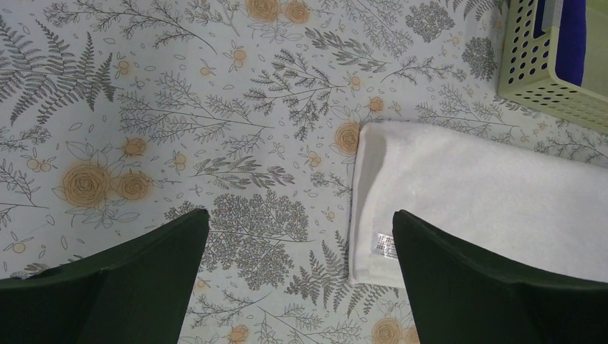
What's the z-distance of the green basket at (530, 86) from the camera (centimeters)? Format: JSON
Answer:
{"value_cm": 37.9}
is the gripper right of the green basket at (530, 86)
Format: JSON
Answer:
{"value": false}
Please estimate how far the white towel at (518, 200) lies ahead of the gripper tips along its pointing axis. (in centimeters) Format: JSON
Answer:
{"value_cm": 16.7}
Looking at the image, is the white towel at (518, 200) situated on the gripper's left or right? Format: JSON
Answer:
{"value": "right"}
